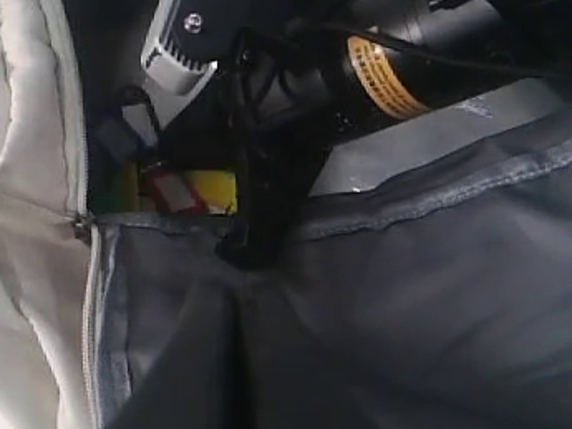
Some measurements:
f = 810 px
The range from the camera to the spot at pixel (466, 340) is 35 centimeters.
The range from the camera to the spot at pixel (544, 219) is 36 centimeters.
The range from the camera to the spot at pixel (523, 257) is 36 centimeters.
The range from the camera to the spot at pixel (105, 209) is 36 centimeters.
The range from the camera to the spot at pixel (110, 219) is 34 centimeters.
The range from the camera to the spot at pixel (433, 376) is 35 centimeters.
